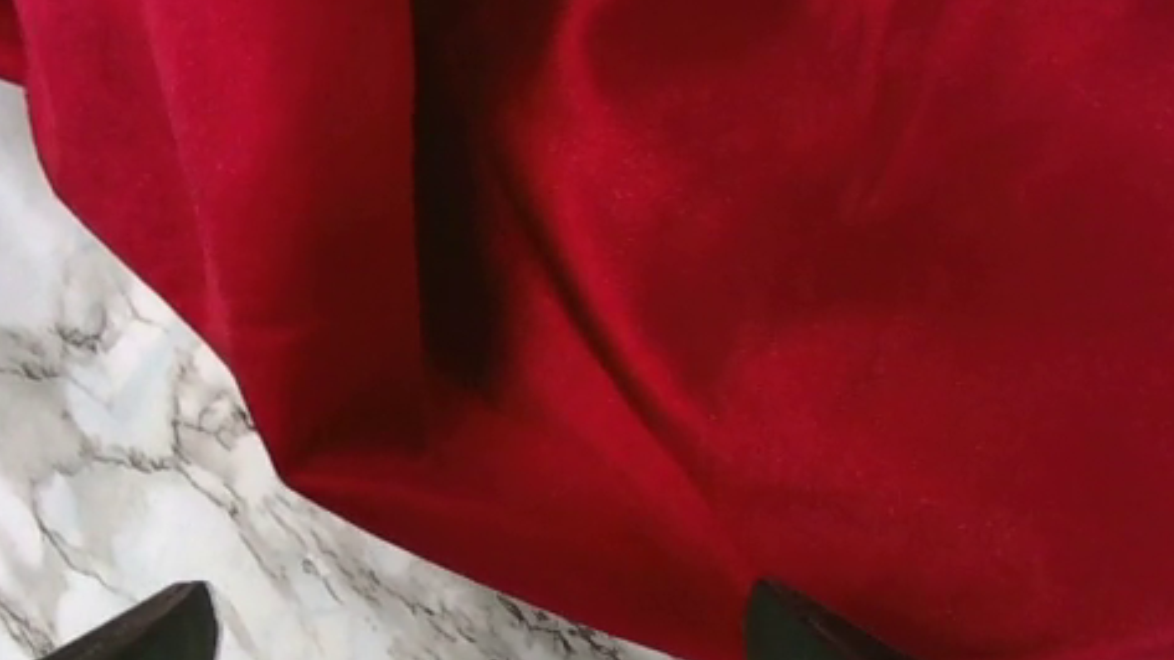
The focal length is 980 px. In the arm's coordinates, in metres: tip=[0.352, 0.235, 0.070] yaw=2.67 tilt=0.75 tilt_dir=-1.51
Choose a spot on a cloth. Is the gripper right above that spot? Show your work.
Cloth: pixel (654, 246)
Spot straight below the gripper: (540, 557)
Error right in the image ≈ 0.015 m
Error up in the image ≈ 0.052 m
Image right, in the arm's axes = (cos(yaw), sin(yaw)) = (cos(2.67), sin(2.67)) = (-0.891, 0.454)
Image up, in the arm's axes = (-sin(yaw), cos(yaw)) = (-0.454, -0.891)
Move = error right * image right + error up * image up = 0.015 * (-0.891, 0.454) + 0.052 * (-0.454, -0.891) = (-0.037, -0.040) m
Goal = tip + move = (0.352, 0.235) + (-0.037, -0.040) = (0.315, 0.195) m
Distance to move = sqrt((-0.037)^2 + (-0.040)^2) = 0.054 m
Lined up (within 0.02 m)? 0.054 >= 0.02, so no
